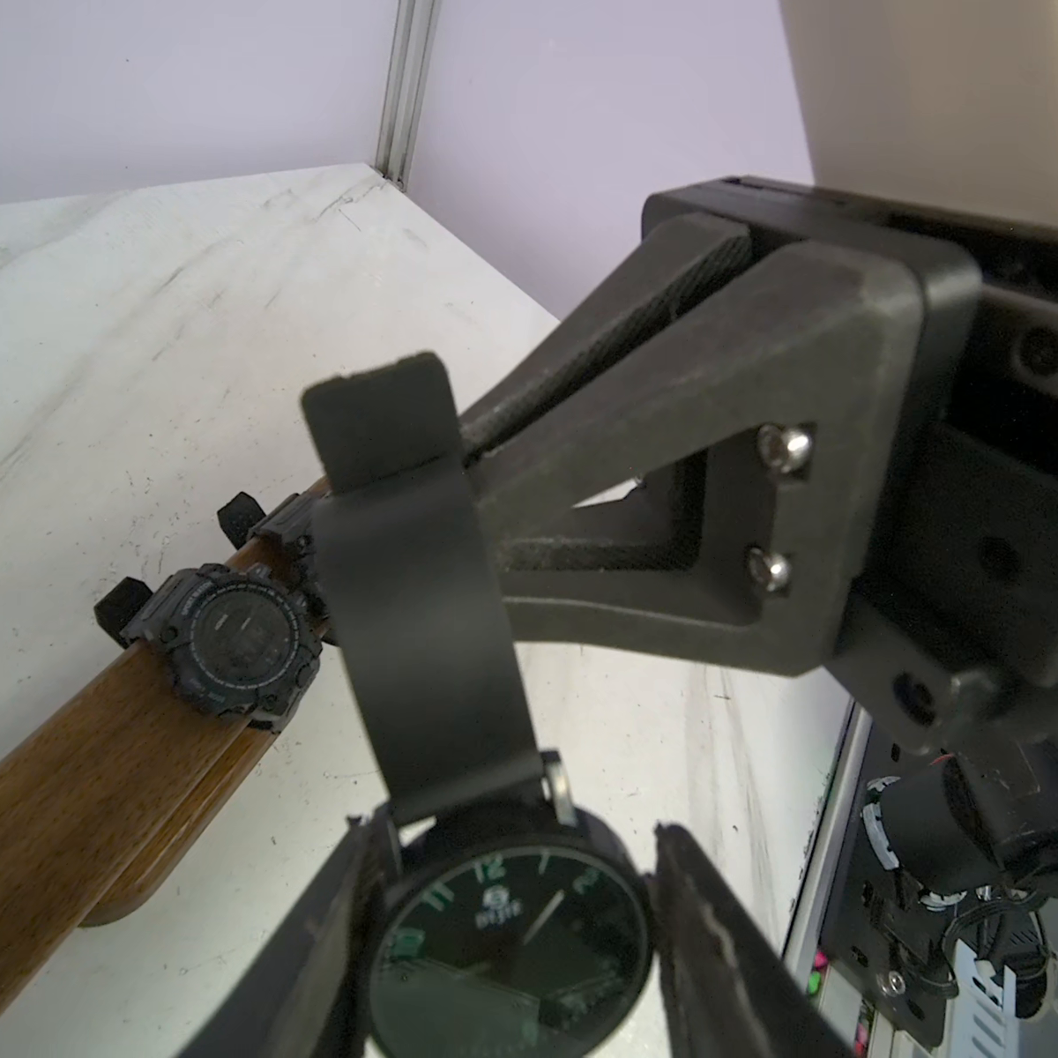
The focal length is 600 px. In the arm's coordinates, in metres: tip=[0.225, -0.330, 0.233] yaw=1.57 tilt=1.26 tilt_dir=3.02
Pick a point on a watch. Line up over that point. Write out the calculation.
Watch: at (224, 622)
Spot straight below the gripper: (525, 857)
Error right in the image ≈ -0.077 m
Error up in the image ≈ 0.099 m
Image right, in the arm's axes = (cos(yaw), sin(yaw)) = (cos(1.57), sin(1.57)) = (0.001, 1.000)
Image up, in the arm's axes = (-sin(yaw), cos(yaw)) = (-1.000, 0.001)
Move = error right * image right + error up * image up = -0.077 * (0.001, 1.000) + 0.099 * (-1.000, 0.001) = (-0.099, -0.077) m
New position = tip + move = (0.225, -0.330) + (-0.099, -0.077) = (0.126, -0.407) m
Length of the move = sqrt((-0.099)^2 + (-0.077)^2) = 0.125 m
Lined up already (within 0.02 m)? 0.125 >= 0.02, so no
